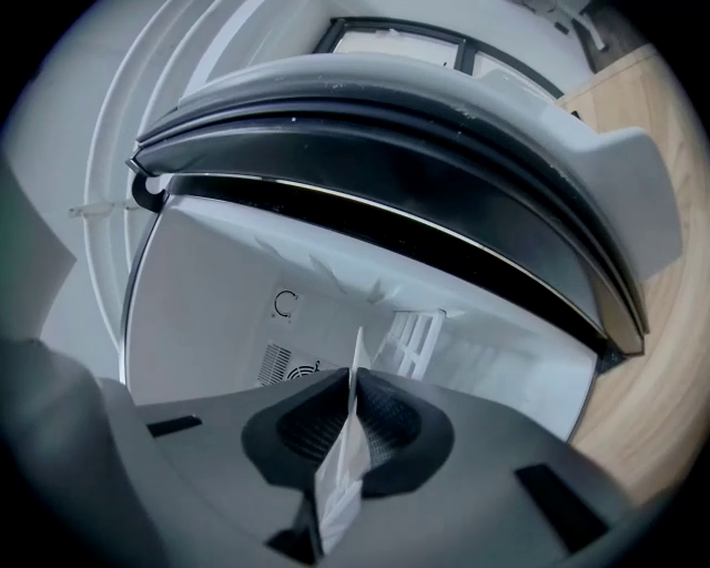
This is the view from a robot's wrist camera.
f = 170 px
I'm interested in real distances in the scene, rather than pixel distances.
need distance pixel (443, 225) to pixel (241, 216)
A rough figure will do.
=> Roughly 11 cm in a straight line.
Which one is more distant from the lens: pixel (306, 355) or pixel (241, 216)?
=> Looks like pixel (306, 355).
Which object lies further away from the lens, pixel (477, 384) or pixel (300, 230)?
=> Pixel (477, 384) is further away.
Tell me how far it is between pixel (446, 366) and pixel (291, 254). A rough figure will do.
=> Around 29 cm, point to point.
closer to camera: pixel (446, 366) or pixel (443, 225)?
=> Pixel (443, 225) is the nearer one.
I want to know how far pixel (300, 230) is from pixel (477, 384). A rough figure will do.
=> Best guess: 31 cm.
Say the depth of pixel (291, 254). A rough figure will do.
=> Estimated at 10 cm.
